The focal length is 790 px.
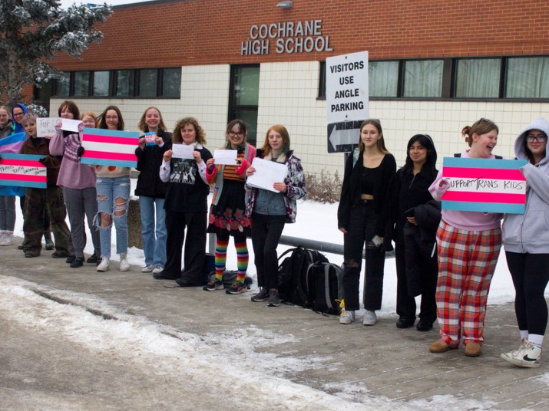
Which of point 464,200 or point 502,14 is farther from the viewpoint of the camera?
point 502,14

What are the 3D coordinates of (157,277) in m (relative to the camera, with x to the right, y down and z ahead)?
(-1.38, 0.86, 9.35)

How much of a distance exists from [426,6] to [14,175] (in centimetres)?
1134

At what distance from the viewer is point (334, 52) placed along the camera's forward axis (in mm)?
20257

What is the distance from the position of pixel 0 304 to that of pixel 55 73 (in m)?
16.6

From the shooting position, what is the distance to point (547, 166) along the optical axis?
6.21 meters

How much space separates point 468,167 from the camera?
256 inches

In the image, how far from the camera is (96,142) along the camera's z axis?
9.50 metres

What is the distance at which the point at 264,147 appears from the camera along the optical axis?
8.41m

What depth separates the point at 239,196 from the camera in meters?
8.70

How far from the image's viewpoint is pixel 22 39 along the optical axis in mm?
22281

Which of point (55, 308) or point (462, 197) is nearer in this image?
point (462, 197)

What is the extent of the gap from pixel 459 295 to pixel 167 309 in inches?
113

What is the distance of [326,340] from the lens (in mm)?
6950

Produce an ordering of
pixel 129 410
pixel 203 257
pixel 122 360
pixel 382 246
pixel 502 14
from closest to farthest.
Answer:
1. pixel 129 410
2. pixel 122 360
3. pixel 382 246
4. pixel 203 257
5. pixel 502 14

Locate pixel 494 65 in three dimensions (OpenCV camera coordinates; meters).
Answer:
(4.85, -3.08, 17.55)

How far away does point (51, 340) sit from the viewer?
21.7 feet

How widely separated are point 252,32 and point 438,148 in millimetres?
6915

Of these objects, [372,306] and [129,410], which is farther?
[372,306]

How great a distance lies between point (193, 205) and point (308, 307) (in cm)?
183

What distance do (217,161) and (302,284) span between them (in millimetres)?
1600

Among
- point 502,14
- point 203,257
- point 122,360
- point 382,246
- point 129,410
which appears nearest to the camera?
point 129,410

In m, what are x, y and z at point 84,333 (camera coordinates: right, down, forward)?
(-1.65, 1.11, 6.87)
